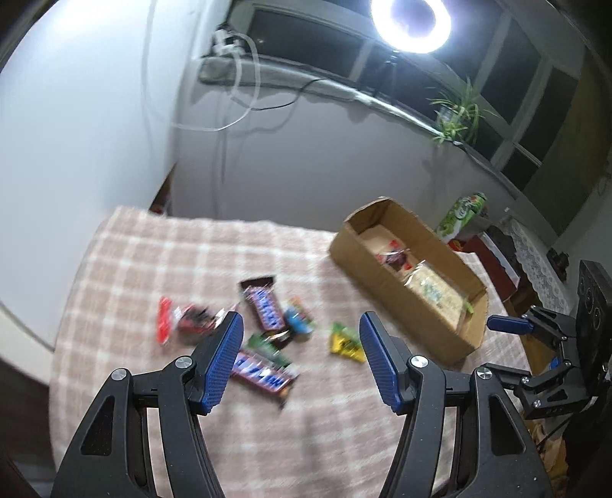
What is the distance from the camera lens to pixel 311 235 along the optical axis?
0.361 meters

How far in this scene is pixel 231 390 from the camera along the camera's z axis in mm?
185

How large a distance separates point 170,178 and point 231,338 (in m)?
0.727

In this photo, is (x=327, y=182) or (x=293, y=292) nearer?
(x=293, y=292)

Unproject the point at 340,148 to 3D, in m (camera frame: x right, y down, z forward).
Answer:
(0.118, -0.323, 0.662)

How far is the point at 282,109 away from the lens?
55.0 centimetres

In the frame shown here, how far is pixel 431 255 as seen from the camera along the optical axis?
382 mm

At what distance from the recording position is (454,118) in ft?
1.790

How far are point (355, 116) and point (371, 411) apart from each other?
0.688 meters

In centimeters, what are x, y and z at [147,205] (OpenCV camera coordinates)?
(-35.2, -11.3, 44.6)

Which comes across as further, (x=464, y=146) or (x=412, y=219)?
(x=464, y=146)

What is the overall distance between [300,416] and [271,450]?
4.4 cm

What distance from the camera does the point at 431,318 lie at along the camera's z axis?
9.76 inches

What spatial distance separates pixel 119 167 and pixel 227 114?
0.367 metres

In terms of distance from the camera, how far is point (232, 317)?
0.107m

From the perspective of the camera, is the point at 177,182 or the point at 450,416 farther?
the point at 177,182

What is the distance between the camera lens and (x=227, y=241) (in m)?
0.300

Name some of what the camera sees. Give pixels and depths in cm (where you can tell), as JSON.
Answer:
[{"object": "scattered snacks", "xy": [264, 310], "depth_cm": 23.5}, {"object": "ring light", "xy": [411, 24]}]
